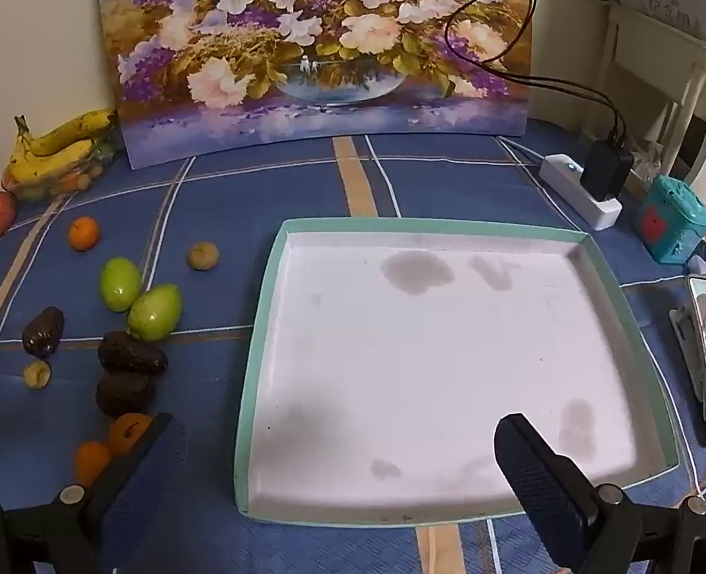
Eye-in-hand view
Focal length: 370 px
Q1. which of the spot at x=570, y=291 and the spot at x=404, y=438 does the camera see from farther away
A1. The spot at x=570, y=291.

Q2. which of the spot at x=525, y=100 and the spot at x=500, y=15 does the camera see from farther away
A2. The spot at x=525, y=100.

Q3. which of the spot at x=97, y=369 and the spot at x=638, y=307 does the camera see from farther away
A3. The spot at x=638, y=307.

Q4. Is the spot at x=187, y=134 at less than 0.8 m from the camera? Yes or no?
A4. Yes.

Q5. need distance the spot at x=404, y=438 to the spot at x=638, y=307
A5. Approximately 0.271 m.

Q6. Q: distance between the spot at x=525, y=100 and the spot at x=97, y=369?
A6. Approximately 0.620 m.

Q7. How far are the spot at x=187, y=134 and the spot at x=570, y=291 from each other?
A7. Approximately 0.490 m.

